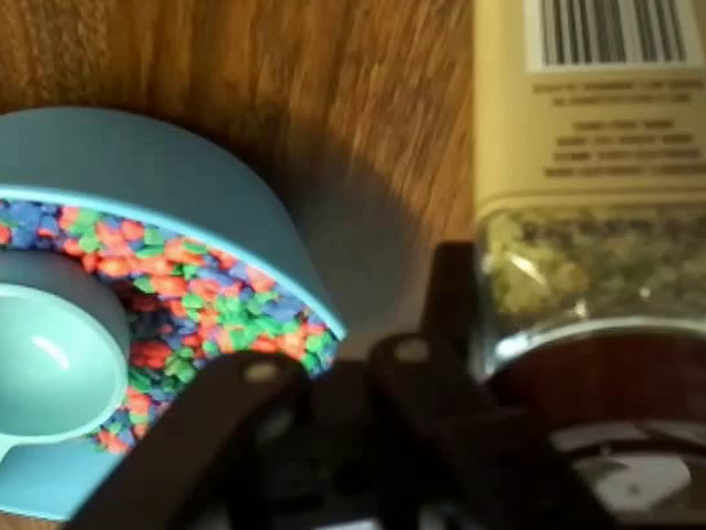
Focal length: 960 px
What's the length of the vector from the shaker @ x=604, y=92 to the spot at pixel x=110, y=223? Roughly 0.164 m in a straight line.
What's the length of the vector from the spot at pixel x=563, y=144 to the spot at pixel x=636, y=50? Roughly 0.023 m in a straight line.
What's the length of the vector from the spot at pixel x=419, y=255 to the spot at pixel x=593, y=263? Roughly 0.210 m in a straight line.
What's the length of the vector from the spot at pixel x=142, y=11 to the spot at pixel x=486, y=242? Roughly 0.162 m in a straight line.
How far away does the shaker @ x=604, y=92 sit from the point where this was shot? Around 0.146 m.
When you look at this picture and think about how far things are from the camera, which would you say is nearer, the spot at pixel x=486, y=242 or the spot at pixel x=142, y=11? The spot at pixel x=486, y=242 is nearer the lens.
For this image, is the camera closer to the spot at pixel x=593, y=263 or not, when compared with the spot at pixel x=419, y=255? Answer yes or no. yes
Need to know the nearer one: the spot at pixel x=110, y=223 or the spot at pixel x=636, y=50. The spot at pixel x=636, y=50 is nearer.
